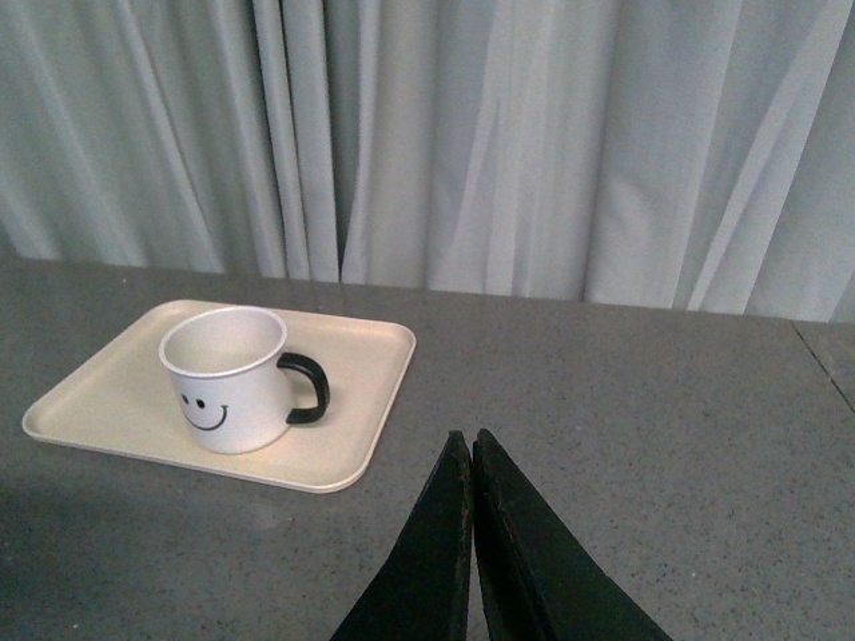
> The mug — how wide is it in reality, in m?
approx. 0.092 m
